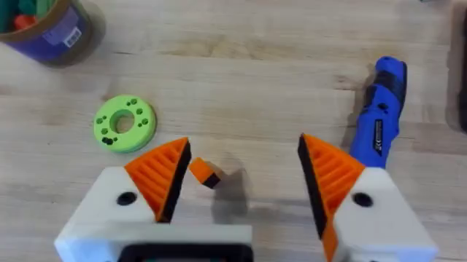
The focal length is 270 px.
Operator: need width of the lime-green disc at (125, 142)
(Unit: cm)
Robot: 9.1
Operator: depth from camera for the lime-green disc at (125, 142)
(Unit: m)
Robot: 0.387
